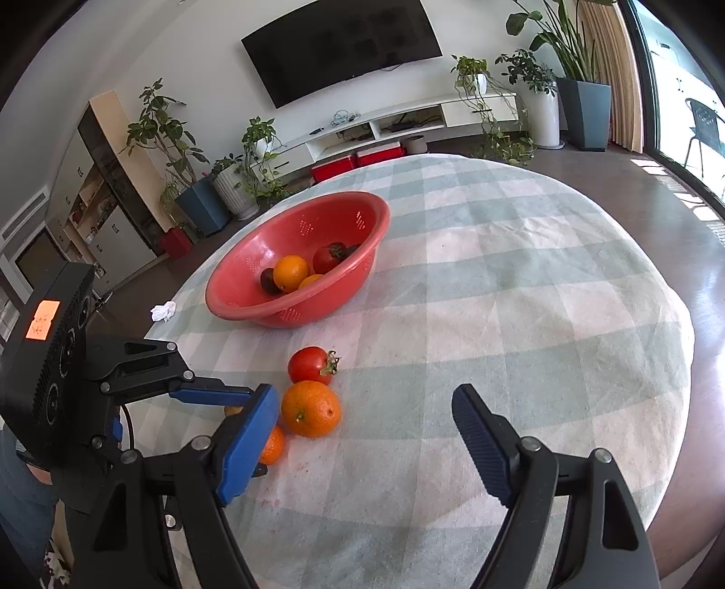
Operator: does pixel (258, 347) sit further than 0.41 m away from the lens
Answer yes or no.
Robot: no
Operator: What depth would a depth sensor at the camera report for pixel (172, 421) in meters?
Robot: 0.224 m
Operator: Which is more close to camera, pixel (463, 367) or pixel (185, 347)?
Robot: pixel (463, 367)
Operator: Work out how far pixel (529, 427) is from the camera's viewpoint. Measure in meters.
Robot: 0.127 m
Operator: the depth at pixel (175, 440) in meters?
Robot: 0.206 m
